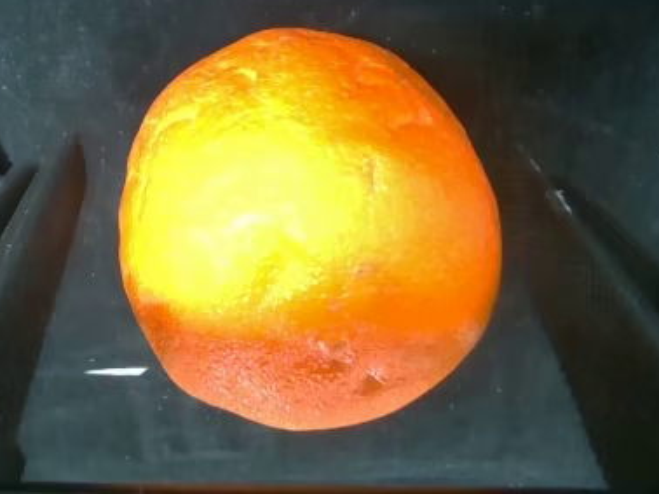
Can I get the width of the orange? 61 millimetres
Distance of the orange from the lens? 79 millimetres
